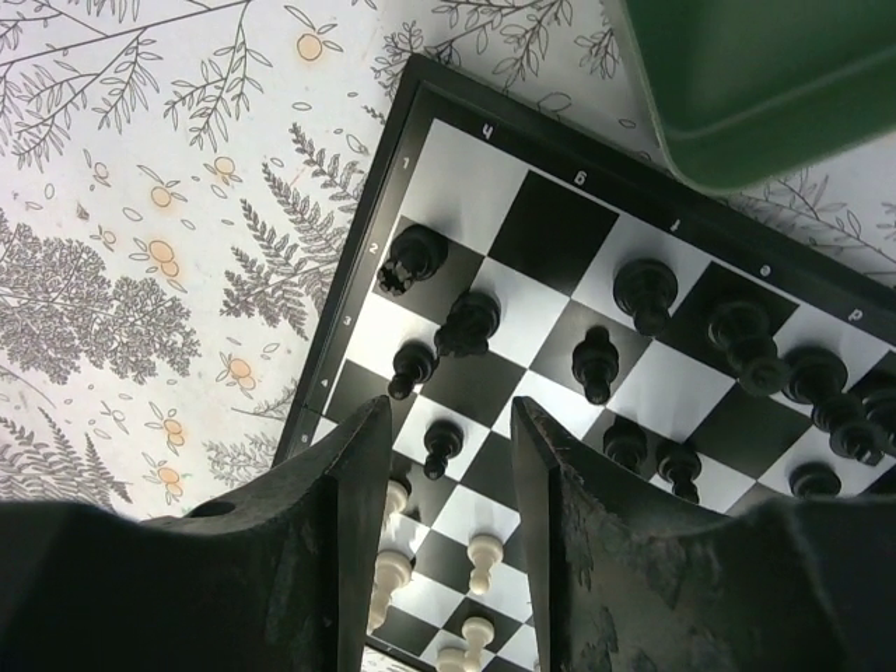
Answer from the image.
Is less or more of the green tray at (758, 87) found on the photo's right half than on its left half?
Options: more | less
=> more
Is it false that the green tray at (758, 87) sits right of the photo's centre?
Options: no | yes
=> no
